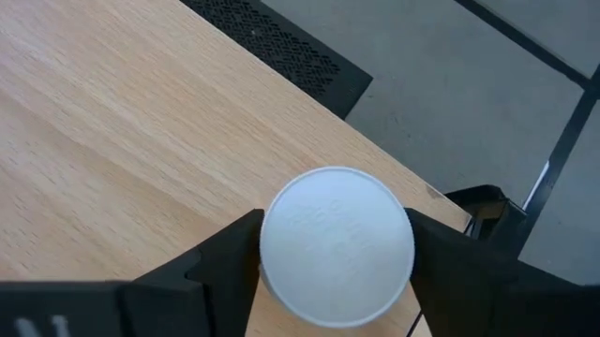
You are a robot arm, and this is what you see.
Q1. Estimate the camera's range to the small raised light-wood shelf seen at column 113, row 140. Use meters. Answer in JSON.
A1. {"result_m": 0.146}

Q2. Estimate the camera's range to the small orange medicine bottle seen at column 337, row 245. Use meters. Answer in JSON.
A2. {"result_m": 0.082}

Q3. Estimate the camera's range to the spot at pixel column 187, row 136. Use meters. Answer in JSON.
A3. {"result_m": 0.151}

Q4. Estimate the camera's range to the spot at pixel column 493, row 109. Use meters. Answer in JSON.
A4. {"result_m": 1.293}

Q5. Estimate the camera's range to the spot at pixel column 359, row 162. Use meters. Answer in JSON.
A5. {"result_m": 0.157}

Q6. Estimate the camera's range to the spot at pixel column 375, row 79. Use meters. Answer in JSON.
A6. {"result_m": 1.259}

